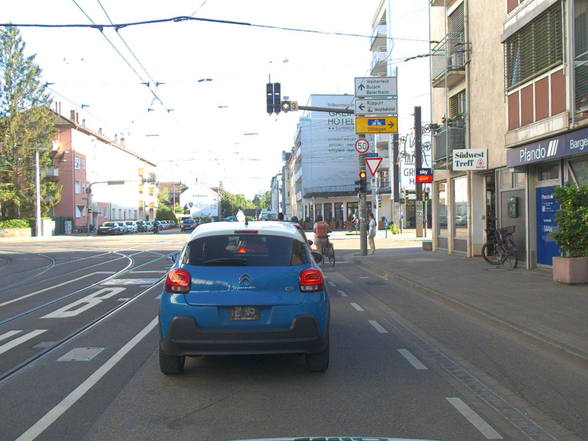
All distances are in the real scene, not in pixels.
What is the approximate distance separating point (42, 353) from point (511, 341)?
566cm

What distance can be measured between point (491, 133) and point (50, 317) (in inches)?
509

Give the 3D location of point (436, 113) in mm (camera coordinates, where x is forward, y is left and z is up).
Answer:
(22596, -5480, 3926)

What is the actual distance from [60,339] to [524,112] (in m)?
11.0

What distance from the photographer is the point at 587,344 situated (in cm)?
653

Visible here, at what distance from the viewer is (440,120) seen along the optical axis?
22.2m

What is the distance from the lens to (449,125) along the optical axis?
1919cm

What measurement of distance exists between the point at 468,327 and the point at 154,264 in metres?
13.6

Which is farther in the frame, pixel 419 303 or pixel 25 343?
pixel 419 303

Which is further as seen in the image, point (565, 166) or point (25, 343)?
point (565, 166)

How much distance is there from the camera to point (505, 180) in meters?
16.6

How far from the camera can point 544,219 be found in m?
14.2

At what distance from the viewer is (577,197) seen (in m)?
11.3

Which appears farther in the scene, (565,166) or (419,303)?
(565,166)

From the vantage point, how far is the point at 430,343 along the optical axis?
760 centimetres

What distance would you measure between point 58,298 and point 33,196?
55662mm

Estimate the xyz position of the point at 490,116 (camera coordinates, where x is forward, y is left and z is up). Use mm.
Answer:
(17238, -5747, 2911)

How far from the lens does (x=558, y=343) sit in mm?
6678

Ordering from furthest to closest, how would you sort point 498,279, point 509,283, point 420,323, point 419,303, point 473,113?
point 473,113 > point 498,279 > point 509,283 > point 419,303 > point 420,323

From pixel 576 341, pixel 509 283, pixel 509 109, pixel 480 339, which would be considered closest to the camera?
pixel 576 341

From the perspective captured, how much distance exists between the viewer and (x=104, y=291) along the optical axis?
12.7 meters

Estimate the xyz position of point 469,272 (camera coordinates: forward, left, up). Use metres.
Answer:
(14.21, -4.24, -1.21)

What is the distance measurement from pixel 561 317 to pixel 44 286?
11024 mm
